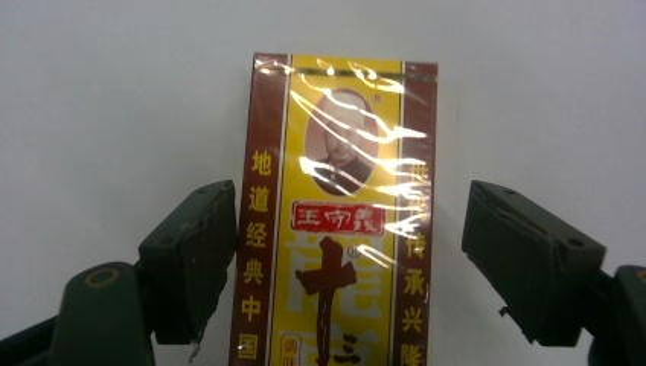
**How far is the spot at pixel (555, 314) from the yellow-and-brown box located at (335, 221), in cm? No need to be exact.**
Around 5cm, point to point.

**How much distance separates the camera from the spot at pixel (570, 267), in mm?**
It's about 62mm away.

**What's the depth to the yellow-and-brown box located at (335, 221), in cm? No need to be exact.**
Estimated at 9cm.

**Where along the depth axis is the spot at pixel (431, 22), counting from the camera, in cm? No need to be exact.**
The depth is 13cm.

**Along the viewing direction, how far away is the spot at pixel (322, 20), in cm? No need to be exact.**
13cm.

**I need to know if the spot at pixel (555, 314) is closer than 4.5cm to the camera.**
No.

